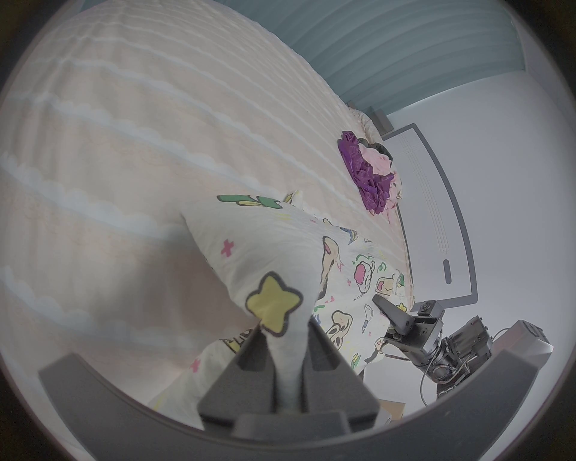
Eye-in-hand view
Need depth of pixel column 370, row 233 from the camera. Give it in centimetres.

41.7 cm

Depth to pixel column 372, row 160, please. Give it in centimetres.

51.8 cm

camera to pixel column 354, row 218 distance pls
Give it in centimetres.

35.3 cm

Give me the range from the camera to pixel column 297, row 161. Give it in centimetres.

24.3 cm

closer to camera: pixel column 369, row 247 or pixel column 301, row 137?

pixel column 369, row 247

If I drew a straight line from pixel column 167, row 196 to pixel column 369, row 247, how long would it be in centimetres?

21.4 cm

